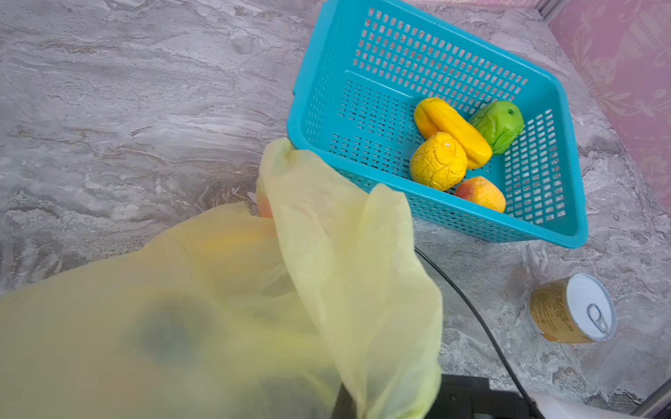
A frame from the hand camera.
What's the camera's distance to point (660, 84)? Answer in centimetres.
Close to 57.2 centimetres.

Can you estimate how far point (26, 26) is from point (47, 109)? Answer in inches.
Somewhere around 4.4 inches.

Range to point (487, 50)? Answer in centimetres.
Roughly 42.5 centimetres from the viewpoint.

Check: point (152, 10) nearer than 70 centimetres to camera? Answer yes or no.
Yes

